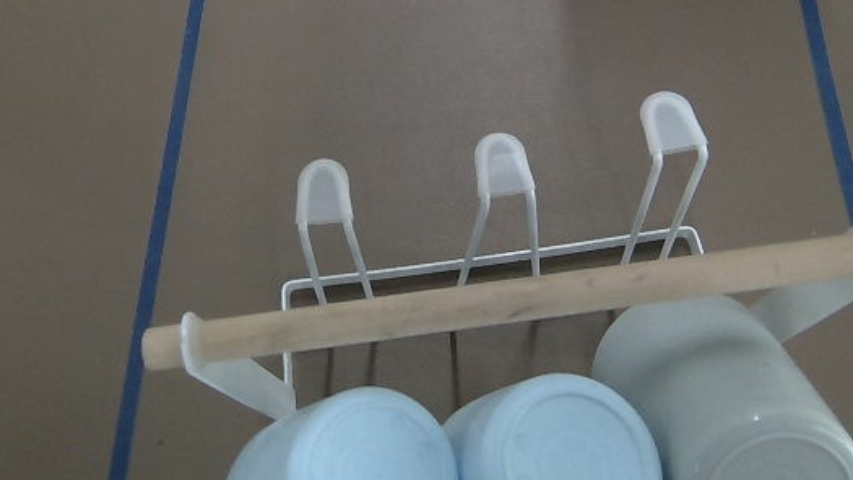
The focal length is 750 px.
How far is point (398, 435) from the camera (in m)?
0.239
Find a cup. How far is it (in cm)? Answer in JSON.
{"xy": [764, 469], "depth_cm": 22.5}
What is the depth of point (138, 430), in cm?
39.8
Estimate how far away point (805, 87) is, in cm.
45.0
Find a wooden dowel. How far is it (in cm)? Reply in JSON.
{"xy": [835, 257], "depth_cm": 23.4}
